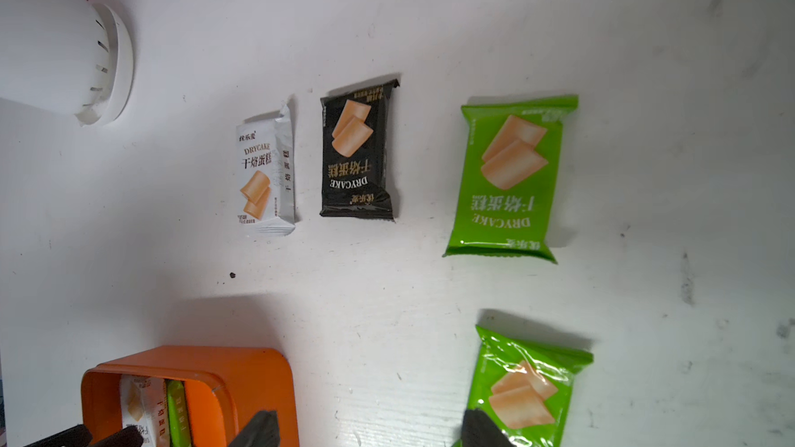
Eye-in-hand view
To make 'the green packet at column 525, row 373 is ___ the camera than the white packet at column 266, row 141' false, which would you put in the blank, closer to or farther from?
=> farther from
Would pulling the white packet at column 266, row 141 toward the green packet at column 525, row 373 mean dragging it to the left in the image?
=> no
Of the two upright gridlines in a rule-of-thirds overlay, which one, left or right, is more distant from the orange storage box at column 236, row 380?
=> right
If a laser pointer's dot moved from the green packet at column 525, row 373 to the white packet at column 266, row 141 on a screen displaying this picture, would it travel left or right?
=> left
